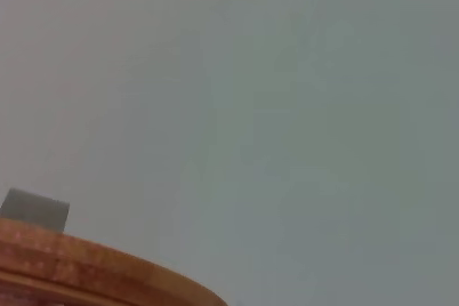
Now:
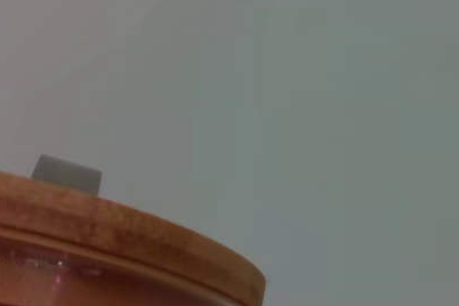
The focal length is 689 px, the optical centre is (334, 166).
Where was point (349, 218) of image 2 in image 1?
[320, 245]
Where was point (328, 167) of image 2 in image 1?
[299, 194]
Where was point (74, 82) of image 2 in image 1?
[50, 111]
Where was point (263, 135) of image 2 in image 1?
[236, 163]
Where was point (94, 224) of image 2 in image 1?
[57, 260]
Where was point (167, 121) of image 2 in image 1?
[141, 150]
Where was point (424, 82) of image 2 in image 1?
[392, 112]
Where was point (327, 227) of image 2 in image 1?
[298, 254]
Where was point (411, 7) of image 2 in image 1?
[380, 39]
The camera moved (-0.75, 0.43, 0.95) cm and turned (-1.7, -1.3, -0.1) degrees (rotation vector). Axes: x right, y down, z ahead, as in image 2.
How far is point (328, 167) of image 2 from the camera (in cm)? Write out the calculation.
Match in image 1: (299, 194)
Lens distortion: small
With the camera's turn undone = (299, 194) rotated by (1.7, 1.3, 0.1) degrees = (315, 173)
Disparity in x = 315 - 328 = -13 px
Pixels from centre = 315 - 334 = -19 px
Depth = (focal length * move right - pixels from centre * move ahead) / disparity = (689 * (-0.75) - (-19) * 0.95) / (-13) = (-516.75 - (-18.05)) / (-13) = -498.7 / (-13) = 38.4 cm
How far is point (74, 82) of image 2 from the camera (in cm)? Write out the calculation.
Match in image 1: (50, 111)
Lens distortion: small
With the camera's turn undone = (50, 111) rotated by (1.7, 1.3, 0.1) degrees = (67, 90)
Disparity in y = 90 - 82 = 8 px, too small to triangulate
Depth ~ 42.3 cm
